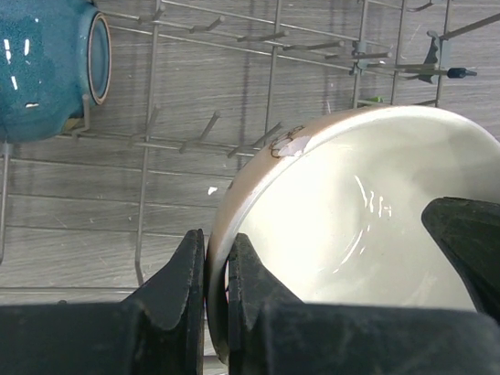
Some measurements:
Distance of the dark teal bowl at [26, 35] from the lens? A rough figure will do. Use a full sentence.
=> Along the camera's viewing axis, the dark teal bowl at [26, 35] is 22 cm out.
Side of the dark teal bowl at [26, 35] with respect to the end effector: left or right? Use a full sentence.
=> Aligning the TCP with the dark teal bowl at [26, 35] requires a shift to the left.
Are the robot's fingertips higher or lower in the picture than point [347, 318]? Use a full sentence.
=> In the picture, the robot's fingertips appear higher than point [347, 318].
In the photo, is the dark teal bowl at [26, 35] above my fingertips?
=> Yes.
